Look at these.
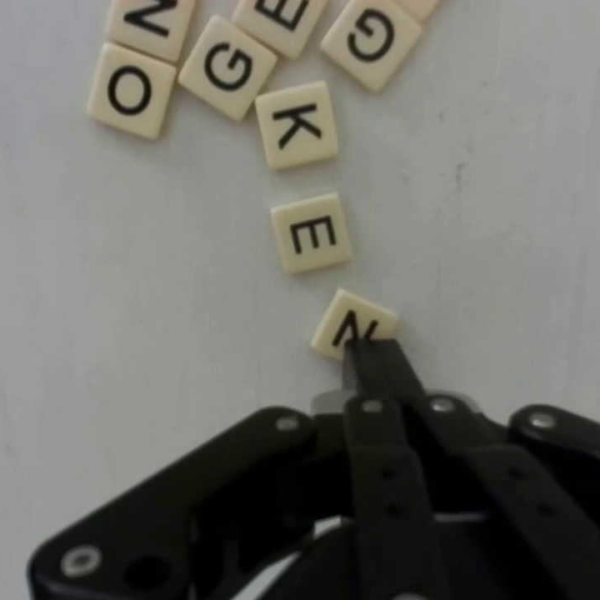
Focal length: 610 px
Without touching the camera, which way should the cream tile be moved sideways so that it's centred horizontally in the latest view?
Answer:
right
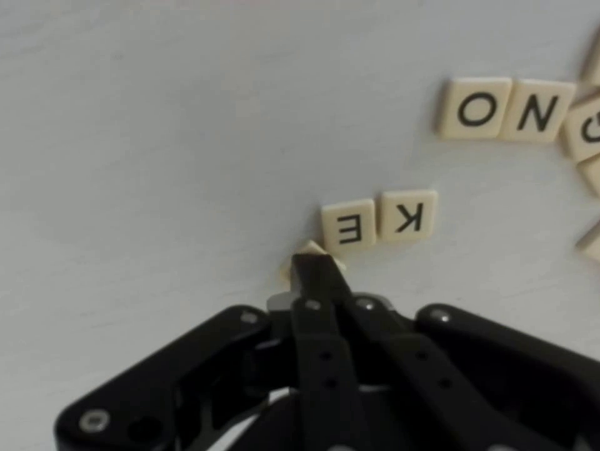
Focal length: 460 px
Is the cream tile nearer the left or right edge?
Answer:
right
